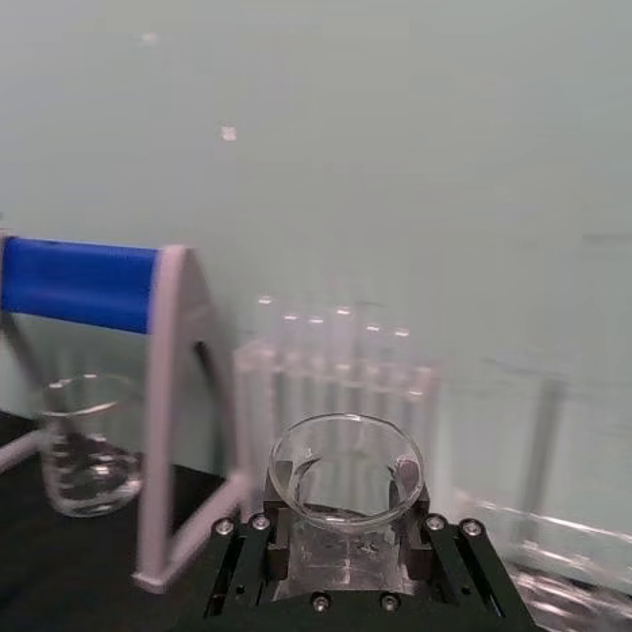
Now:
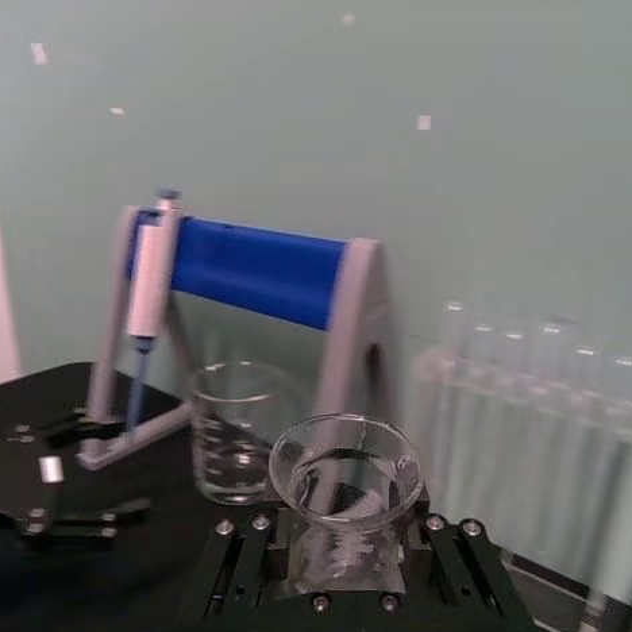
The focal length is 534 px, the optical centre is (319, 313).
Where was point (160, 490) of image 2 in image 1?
[11, 514]
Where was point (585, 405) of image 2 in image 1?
[379, 375]
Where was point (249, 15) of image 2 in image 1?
[57, 35]
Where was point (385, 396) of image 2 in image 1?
[222, 390]
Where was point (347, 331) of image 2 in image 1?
[167, 332]
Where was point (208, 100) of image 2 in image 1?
[28, 119]
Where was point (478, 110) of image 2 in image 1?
[272, 122]
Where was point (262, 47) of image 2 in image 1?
[74, 67]
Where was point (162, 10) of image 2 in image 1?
out of view
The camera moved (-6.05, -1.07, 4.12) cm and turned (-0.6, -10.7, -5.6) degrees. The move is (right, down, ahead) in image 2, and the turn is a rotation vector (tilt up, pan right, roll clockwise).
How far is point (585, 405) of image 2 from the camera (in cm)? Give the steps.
Match in image 1: (379, 375)
Lens distortion: small
Corrected for the turn = (379, 375) rotated by (0.6, 10.7, 5.6) degrees = (477, 382)
Parallax in x = 477 − 585 = -108 px
Pixels from centre = 477 − 319 = 158 px
Depth = (focal length × move right − pixels from centre × move ahead) / parallax = (534 × (-6.05) − 158 × 4.12) / (-108) = (-3230.7 − 650.96) / (-108) = -3881.66 / (-108) = 35.9 cm
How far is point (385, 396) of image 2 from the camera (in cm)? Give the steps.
Match in image 1: (222, 390)
Lens distortion: small
Corrected for the turn = (222, 390) rotated by (0.6, 10.7, 5.6) degrees = (316, 378)
Parallax in x = 316 − 385 = -69 px
Pixels from centre = 316 − 319 = -3 px
Depth = (focal length × move right − pixels from centre × move ahead) / parallax = (534 × (-6.05) − (-3) × 4.12) / (-69) = (-3230.7 − (-12.36)) / (-69) = -3218.34 / (-69) = 46.6 cm
